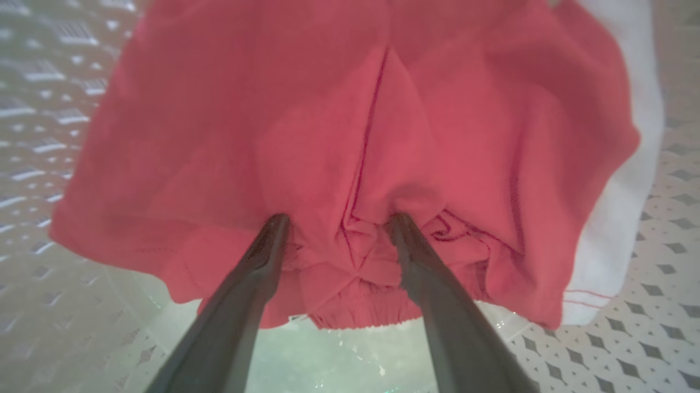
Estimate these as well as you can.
The spot at (x=164, y=337) appears at a camera distance of fourteen centimetres.
The distance of the spot at (x=66, y=361) from the spot at (x=95, y=317) is about two centimetres.
The Euclidean distance from the spot at (x=274, y=361) to the spot at (x=143, y=289) measures eight centimetres.
The range from the camera to the spot at (x=143, y=289) is fourteen centimetres.
The range from the camera to the spot at (x=95, y=317) is thirteen centimetres.
The z-distance from the camera to the spot at (x=274, y=361) is fifteen centimetres.
Relative to the camera, the spot at (x=374, y=317) sits at a depth of twelve centimetres.
